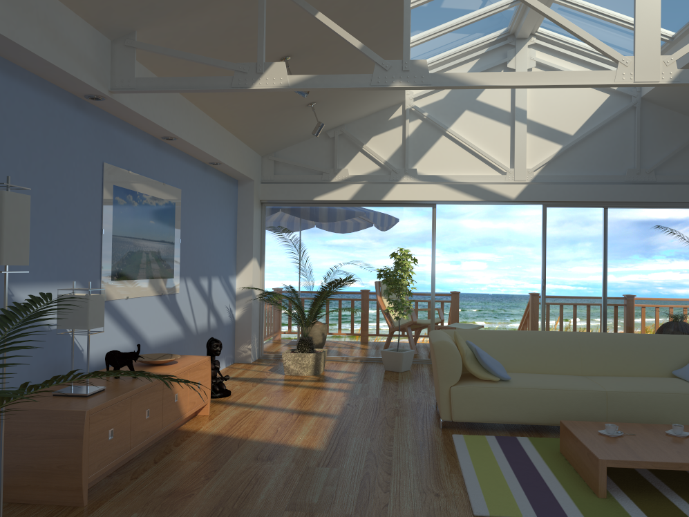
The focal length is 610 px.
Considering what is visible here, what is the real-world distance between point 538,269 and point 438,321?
589cm

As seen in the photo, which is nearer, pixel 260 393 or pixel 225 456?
pixel 225 456

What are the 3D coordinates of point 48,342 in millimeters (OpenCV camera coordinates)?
(-1707, 485, 3546)

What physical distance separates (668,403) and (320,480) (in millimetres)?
2546

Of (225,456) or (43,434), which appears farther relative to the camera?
(225,456)

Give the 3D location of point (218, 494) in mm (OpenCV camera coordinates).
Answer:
(-639, 1199, 3117)

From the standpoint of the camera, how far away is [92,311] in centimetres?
329

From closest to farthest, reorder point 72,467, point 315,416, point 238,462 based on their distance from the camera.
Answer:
1. point 72,467
2. point 238,462
3. point 315,416

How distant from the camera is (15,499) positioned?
2.96 meters

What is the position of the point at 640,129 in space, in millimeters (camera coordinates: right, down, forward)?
(3557, -1546, 7335)

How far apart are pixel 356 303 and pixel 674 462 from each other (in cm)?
487

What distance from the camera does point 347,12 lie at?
15.2 feet

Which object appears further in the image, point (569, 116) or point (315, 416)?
point (569, 116)

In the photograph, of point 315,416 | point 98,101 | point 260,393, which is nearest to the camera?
point 98,101

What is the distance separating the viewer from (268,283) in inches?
307

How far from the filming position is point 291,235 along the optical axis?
7.77m

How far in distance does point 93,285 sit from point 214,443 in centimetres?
131

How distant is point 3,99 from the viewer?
10.3 ft

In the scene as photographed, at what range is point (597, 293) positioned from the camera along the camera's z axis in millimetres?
7328

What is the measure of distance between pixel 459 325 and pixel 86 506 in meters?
6.09

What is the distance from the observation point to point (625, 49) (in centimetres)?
698

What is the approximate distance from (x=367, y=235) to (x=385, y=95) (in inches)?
67.2

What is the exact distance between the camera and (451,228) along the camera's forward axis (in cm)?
1404
